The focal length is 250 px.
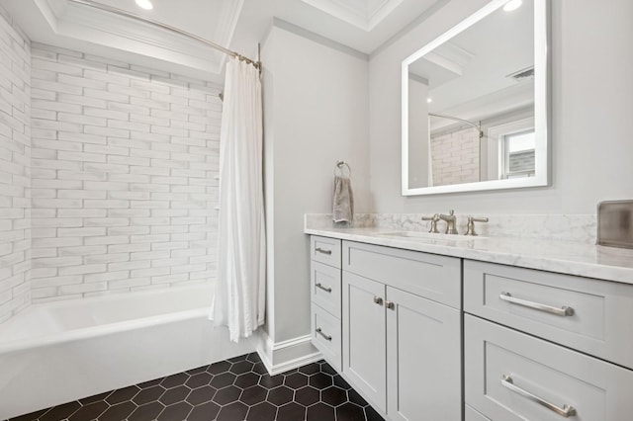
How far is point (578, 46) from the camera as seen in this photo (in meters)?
1.05

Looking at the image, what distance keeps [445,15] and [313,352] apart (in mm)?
2354

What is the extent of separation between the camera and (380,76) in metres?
2.02

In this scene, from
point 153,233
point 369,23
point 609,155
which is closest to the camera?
point 609,155

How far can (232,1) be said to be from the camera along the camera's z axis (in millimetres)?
1772

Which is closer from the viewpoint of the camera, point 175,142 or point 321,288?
point 321,288

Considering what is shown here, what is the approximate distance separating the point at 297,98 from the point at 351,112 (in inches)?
19.0

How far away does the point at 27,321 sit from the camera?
5.76 ft

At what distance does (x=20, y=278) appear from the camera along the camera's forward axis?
1838 mm

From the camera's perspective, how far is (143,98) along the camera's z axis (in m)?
2.35

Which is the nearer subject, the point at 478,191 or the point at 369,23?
the point at 478,191

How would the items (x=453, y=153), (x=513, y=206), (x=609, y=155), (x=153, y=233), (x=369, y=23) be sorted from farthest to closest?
1. (x=153, y=233)
2. (x=369, y=23)
3. (x=453, y=153)
4. (x=513, y=206)
5. (x=609, y=155)

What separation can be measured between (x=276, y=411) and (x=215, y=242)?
1744mm

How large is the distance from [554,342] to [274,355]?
4.89 feet

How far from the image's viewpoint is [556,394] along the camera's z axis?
25.2 inches

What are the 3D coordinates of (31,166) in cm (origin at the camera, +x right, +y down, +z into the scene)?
(-220, -34, 196)

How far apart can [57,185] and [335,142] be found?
2.26 meters

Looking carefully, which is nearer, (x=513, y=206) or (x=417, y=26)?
(x=513, y=206)

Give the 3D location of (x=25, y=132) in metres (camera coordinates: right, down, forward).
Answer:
(-2.17, -0.58, 1.89)

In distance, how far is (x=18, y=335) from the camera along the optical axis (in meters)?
1.63

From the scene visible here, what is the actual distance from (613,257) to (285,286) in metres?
1.51

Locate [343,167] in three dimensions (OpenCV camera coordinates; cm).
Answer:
(21, -34, 199)

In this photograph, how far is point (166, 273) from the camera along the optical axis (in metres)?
2.44
